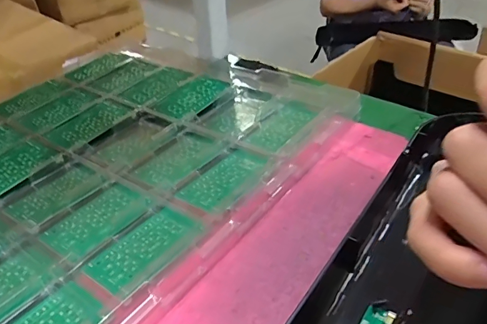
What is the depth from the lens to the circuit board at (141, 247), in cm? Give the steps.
Edges: (100, 285), (186, 215)
Actual size across the view ≈ 9.9 cm
Apparent size = √((186 - 100)² + (285 - 215)²) = 111 px
Focal length ≈ 420 px
Distance = focal length · actual size / apparent size = 420 · 9.9 / 111 = 37.5 cm
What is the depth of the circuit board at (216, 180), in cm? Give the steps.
Edges: (191, 204), (260, 155)
Actual size across the view ≈ 9.0 cm
Apparent size = √((260 - 191)² + (204 - 155)²) = 85 px
Distance = focal length · actual size / apparent size = 420 · 9.0 / 85 = 44.5 cm
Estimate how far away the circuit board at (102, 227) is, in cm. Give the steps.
Edges: (55, 250), (137, 191)
Actual size across the view ≈ 10.0 cm
Apparent size = √((137 - 55)² + (250 - 191)²) = 101 px
Distance = focal length · actual size / apparent size = 420 · 10.0 / 101 = 41.6 cm
